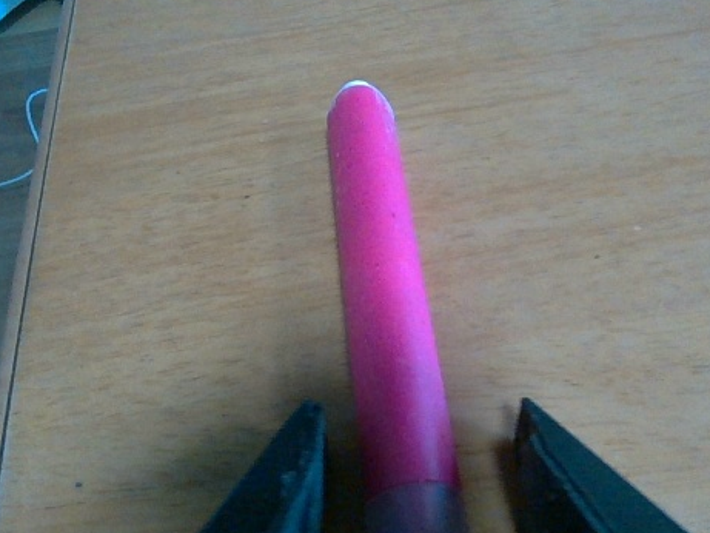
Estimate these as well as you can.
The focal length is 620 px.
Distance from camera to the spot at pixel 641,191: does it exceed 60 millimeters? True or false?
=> True.
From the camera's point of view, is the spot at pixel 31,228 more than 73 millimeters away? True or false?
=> True.
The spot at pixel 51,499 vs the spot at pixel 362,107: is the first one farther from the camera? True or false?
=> False.
